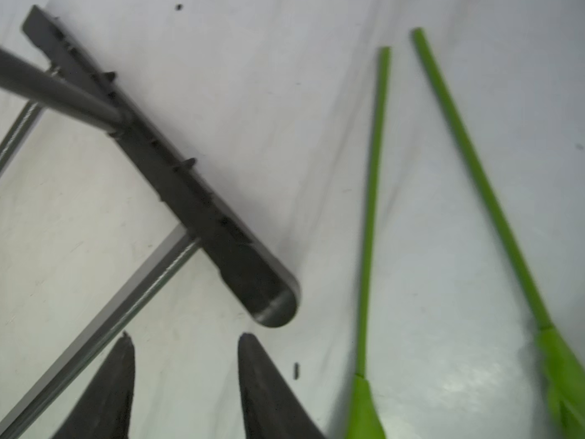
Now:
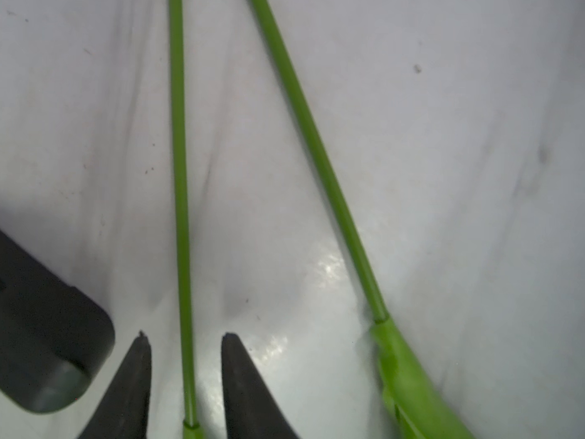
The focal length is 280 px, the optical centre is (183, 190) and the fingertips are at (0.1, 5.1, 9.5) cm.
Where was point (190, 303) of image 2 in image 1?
[368, 287]
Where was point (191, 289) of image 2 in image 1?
[370, 278]
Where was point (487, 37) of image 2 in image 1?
out of view
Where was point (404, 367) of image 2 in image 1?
[569, 367]
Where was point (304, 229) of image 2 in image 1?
[472, 250]
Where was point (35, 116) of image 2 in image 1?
[272, 149]
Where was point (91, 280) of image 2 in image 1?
[290, 256]
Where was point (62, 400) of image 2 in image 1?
[276, 321]
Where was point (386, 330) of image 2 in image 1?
[551, 335]
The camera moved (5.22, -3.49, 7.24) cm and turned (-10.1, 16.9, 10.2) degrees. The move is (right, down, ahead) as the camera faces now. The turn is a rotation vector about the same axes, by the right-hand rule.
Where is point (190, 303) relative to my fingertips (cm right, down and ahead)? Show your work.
Match in image 1: (368, 287)
Lens distortion: small
Without the rotation = (368, 287) rotated by (10.1, -16.9, -10.2) degrees = (270, 204)
Parallax in y = 204 - 303 = -99 px
Pixels from centre = 204 - 190 = 14 px
Depth = (focal length * move down - pixels from centre * move ahead) / parallax = (280 * (-3.49) - 14 * 7.24) / (-99) = (-977.2 - 101.36) / (-99) = -1078.56 / (-99) = 10.9 cm
Right of the camera ≈ 0.3 cm
Down from the camera ≈ 4.1 cm
From the fingertips = (right, down, depth) - fingertips = (0.3, 4.1, 10.9) - (0.1, 5.1, 9.5) = (0.2, -1.0, 1.4) cm
Between the fingers? no
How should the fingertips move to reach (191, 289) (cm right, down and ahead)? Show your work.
Match in image 1: (370, 278)
Lens distortion: small
Without the rotation = (370, 278) rotated by (10.1, -16.9, -10.2) degrees = (271, 196)
Parallax in y = 196 - 289 = -93 px
Pixels from centre = 196 - 190 = 6 px
Depth = (focal length * move down - pixels from centre * move ahead) / parallax = (280 * (-3.49) - 6 * 7.24) / (-93) = (-977.2 - 43.44) / (-93) = -1020.64 / (-93) = 11.0 cm
Right of the camera ≈ 0.3 cm
Down from the camera ≈ 3.6 cm
From the fingertips = (right, down, depth) - fingertips = (0.3, 3.6, 11.0) - (0.1, 5.1, 9.5) = (0.2, -1.5, 1.5) cm
Between the fingers? no
